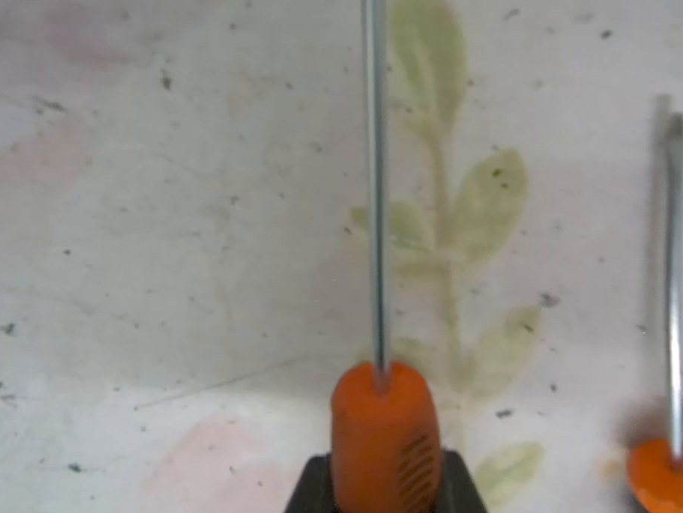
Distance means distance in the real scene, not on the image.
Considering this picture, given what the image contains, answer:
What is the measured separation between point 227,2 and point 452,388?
88mm

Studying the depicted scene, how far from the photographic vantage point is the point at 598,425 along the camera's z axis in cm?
12.0

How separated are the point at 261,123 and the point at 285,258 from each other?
2.6cm

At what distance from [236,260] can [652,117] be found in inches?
3.36

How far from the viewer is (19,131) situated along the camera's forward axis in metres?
0.10

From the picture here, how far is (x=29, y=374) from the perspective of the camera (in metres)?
0.12

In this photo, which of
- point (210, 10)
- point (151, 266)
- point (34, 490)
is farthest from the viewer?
point (34, 490)

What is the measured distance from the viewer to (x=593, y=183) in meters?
0.10

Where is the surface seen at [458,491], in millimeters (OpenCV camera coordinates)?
(19, 35, 84)

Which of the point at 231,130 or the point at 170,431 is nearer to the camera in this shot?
the point at 231,130

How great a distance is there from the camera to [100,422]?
0.12 meters

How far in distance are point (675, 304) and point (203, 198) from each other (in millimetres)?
99

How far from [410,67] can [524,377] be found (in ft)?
0.23

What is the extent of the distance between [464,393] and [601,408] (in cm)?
3.3

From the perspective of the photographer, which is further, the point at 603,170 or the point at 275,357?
the point at 275,357

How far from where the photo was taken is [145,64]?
0.09 m

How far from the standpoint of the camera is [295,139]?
0.308 feet

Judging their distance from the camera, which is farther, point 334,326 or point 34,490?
point 34,490

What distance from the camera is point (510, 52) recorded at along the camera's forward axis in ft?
0.28

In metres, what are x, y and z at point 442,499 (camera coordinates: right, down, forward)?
(0.016, 0.036, 0.083)

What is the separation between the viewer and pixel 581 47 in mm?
85

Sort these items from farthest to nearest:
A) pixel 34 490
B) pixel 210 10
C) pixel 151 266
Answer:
pixel 34 490
pixel 151 266
pixel 210 10

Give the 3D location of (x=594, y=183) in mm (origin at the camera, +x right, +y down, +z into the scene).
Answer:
(50, -14, 95)
